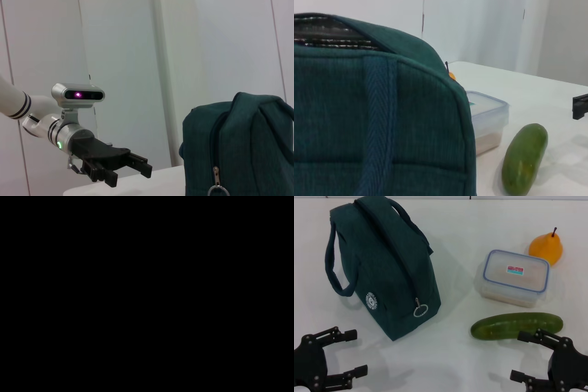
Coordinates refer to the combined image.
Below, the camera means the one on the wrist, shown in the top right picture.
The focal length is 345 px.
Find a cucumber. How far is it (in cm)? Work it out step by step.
Pixel: (524, 166)
Edges: (505, 152), (540, 165)
Apparent span = √((540 − 505)² + (165 − 152)²) = 37 px
Actual span ≈ 4.4 cm
Depth = focal length × actual span / apparent span = 345 × 4.4 / 37 = 41.0 cm
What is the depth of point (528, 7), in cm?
142.9
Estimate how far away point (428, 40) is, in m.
0.863
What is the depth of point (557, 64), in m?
1.645
